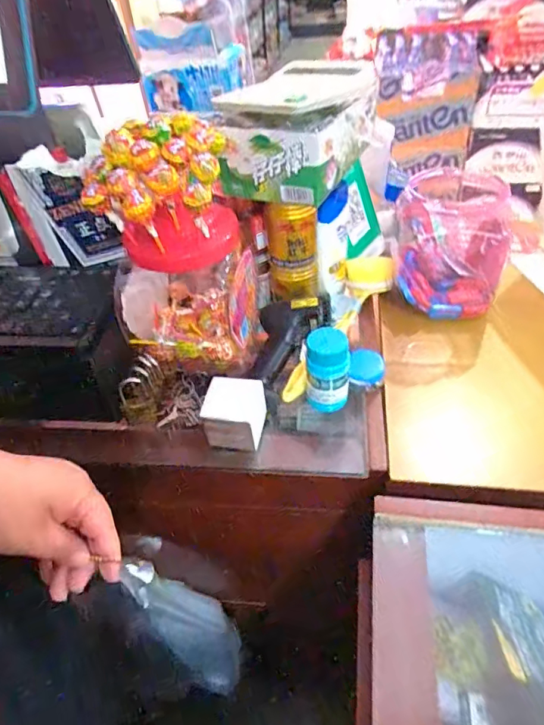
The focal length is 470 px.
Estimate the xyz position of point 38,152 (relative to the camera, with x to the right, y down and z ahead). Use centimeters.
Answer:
(-24.9, -22.4, 50.1)

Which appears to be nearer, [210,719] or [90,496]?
[90,496]

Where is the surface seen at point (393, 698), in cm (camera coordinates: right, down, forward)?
(9.4, 25.9, 36.3)

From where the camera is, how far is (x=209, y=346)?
1.724 feet

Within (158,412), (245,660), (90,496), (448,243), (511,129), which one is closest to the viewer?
(90,496)

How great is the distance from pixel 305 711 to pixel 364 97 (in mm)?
806

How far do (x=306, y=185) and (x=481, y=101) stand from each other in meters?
2.09

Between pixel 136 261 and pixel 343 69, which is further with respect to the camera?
pixel 343 69

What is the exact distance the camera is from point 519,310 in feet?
2.18

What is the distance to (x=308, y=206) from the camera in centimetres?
53.2

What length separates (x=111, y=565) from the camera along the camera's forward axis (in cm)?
36.3

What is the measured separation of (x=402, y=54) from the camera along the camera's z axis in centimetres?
203.8

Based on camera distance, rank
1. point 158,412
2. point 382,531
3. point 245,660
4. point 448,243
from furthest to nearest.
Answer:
point 245,660 > point 448,243 > point 158,412 > point 382,531

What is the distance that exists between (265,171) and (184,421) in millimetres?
298

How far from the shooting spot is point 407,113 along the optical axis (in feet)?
6.97

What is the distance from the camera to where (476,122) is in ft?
7.08

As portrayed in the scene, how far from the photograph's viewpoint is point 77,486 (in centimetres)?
35.3

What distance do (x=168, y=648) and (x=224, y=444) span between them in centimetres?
37.5

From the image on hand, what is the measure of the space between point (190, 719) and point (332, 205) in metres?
0.71

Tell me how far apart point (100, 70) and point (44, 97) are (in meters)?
0.11

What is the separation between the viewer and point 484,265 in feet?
2.00

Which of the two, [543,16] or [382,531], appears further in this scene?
[543,16]

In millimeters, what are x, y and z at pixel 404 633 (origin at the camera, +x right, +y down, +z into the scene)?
(111, 228, 396)
